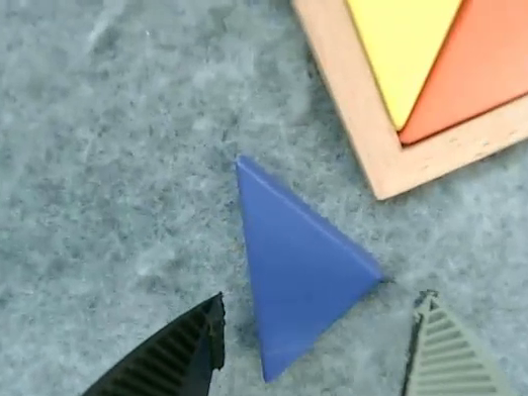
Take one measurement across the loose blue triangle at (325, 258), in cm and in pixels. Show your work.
True size ≈ 3.3 cm
Endpoints: (248, 269), (368, 253)
Size in the image = √((368 − 248)² + (269 − 253)²) = 121 px
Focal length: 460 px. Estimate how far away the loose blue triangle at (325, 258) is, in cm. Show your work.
Depth = focal length × true size / size in the image = 460 × 3.3 / 121 = 12.5 cm
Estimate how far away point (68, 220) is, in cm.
12.4
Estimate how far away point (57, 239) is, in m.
0.126
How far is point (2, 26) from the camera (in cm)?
10.6
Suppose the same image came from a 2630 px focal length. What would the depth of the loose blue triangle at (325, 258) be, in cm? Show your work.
Depth = focal length × true size / size in the image = 2630 × 3.3 / 121 = 71.7 cm
